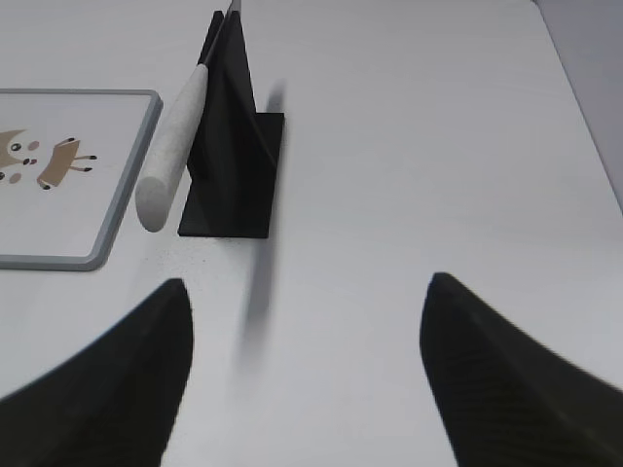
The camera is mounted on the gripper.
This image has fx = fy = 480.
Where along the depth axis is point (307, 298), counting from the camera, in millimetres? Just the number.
369

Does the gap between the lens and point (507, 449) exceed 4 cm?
Yes

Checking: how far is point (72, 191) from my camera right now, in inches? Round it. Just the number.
17

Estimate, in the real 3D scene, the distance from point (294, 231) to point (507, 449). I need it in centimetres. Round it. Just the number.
33

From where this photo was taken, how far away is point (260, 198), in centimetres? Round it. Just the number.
43

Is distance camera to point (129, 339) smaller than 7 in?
Yes

